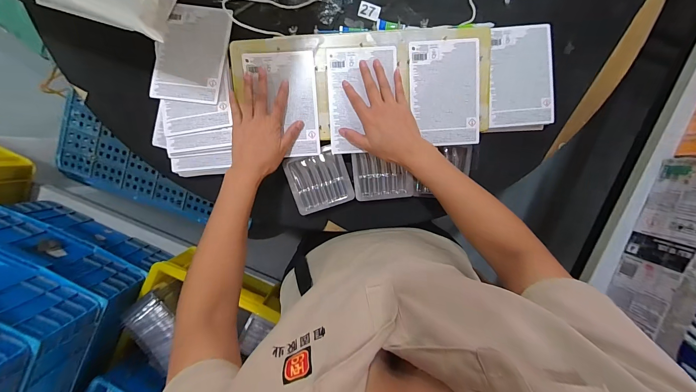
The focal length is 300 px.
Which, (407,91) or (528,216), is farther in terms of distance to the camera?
(528,216)

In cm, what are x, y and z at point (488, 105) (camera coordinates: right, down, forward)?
(24.1, -15.5, 51.4)

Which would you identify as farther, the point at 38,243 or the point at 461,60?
the point at 38,243

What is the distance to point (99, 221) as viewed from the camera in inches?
31.08

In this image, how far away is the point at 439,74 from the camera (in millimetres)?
497

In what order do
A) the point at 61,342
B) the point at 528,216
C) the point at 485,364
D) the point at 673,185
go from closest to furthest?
the point at 485,364 < the point at 61,342 < the point at 673,185 < the point at 528,216

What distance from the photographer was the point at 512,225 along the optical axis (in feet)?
1.32

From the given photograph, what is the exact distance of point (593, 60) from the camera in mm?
536

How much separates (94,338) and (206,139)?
0.43 metres

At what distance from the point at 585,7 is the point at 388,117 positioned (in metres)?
0.40

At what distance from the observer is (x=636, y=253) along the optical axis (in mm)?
544

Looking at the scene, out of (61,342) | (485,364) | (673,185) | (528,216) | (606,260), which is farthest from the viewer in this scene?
(528,216)

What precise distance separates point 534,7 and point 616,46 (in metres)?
0.16

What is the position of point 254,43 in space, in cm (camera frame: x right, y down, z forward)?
(-15.3, -24.9, 49.1)

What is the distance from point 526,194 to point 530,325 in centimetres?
126.1

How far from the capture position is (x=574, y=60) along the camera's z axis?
53.5 cm

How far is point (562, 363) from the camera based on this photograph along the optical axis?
220 millimetres

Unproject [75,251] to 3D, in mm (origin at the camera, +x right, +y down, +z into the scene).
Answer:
(-566, 116, 625)

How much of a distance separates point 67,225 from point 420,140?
0.80 metres

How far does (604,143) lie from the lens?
4.116 ft

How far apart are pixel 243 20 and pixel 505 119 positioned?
488 millimetres

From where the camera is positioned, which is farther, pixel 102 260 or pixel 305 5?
pixel 102 260

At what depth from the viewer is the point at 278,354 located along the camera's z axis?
286mm
